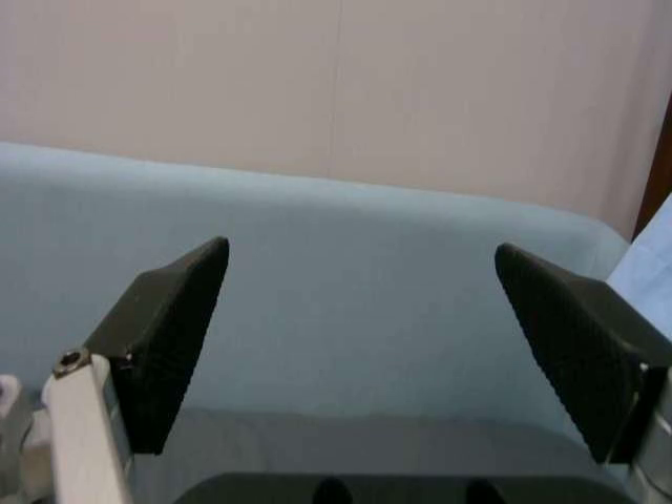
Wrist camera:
the point at (403, 233) vs the point at (665, 79), which is further away
point at (665, 79)
Given the point at (143, 195) and the point at (570, 202), return the one closer to the camera.
point at (143, 195)
Depth-wise, the point at (363, 203) or the point at (623, 192): which comes first?
point at (363, 203)
How far would I have to move to get from the point at (143, 195) to the point at (570, 202) in a straight line? Use mm. A rough figure will do.
566
